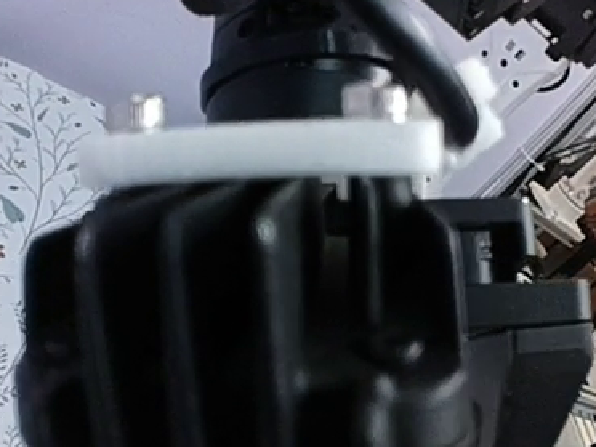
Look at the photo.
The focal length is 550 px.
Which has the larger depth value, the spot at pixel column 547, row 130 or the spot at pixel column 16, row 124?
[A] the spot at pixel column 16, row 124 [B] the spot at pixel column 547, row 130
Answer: [B]
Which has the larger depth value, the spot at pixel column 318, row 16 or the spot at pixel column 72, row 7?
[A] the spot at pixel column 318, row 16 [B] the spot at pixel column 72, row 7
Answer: [B]
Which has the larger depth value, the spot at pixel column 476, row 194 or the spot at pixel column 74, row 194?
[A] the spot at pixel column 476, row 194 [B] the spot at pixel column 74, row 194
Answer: [A]
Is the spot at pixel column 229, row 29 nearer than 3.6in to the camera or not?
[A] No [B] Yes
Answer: [A]
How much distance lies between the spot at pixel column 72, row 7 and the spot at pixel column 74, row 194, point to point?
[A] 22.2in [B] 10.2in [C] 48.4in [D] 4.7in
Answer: [B]
